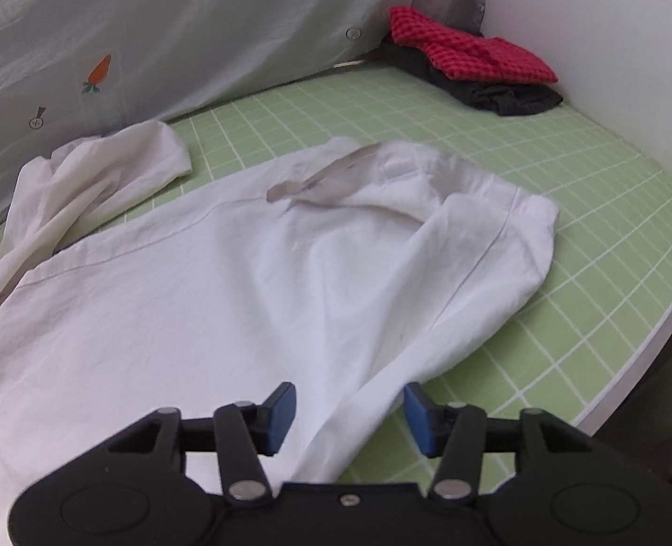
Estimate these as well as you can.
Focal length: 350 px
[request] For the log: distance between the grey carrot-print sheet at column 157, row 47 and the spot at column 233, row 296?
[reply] About 46.8 cm apart.
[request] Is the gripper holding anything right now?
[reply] No, its jaws are open with nothing gripped between them.
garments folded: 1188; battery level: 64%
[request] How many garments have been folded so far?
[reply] 1188 garments
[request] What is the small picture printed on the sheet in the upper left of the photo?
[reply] an orange carrot
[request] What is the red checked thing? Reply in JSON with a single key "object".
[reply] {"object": "folded cloth"}
